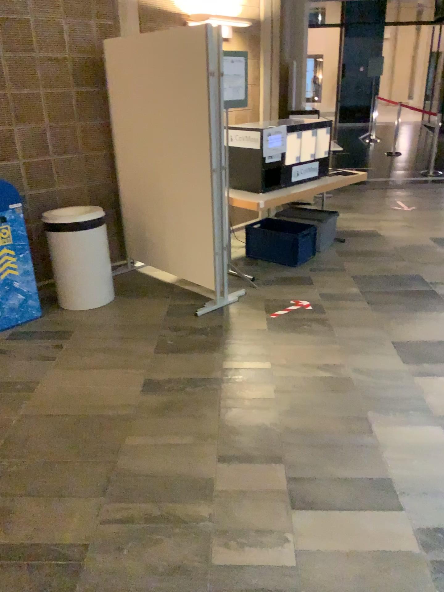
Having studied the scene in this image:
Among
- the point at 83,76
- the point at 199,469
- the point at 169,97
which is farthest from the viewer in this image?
the point at 83,76

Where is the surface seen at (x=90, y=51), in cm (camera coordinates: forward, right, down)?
(396, -106, -193)

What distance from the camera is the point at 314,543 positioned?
1808 millimetres

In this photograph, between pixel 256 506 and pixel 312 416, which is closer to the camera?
pixel 256 506

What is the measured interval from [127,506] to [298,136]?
3.49 m

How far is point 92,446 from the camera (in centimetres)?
234

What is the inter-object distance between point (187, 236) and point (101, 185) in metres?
1.09

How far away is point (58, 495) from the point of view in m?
2.06

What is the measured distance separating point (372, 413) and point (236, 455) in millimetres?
761

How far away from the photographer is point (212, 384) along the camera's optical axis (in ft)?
9.28

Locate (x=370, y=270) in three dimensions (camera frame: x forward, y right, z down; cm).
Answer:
(443, 134, -17)

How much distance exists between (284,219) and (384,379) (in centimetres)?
243

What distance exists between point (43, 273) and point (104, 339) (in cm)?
110

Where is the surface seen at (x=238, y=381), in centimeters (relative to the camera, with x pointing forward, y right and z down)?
(284, 10, 53)

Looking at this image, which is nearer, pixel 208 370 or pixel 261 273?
pixel 208 370

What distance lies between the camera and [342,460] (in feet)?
7.23

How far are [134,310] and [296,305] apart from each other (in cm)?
125

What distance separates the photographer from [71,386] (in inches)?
111

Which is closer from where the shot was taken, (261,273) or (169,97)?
(169,97)

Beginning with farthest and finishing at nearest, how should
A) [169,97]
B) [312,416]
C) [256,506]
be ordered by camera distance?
[169,97]
[312,416]
[256,506]

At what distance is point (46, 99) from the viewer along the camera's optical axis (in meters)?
3.84

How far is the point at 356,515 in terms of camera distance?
192 cm

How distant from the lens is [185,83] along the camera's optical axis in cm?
334
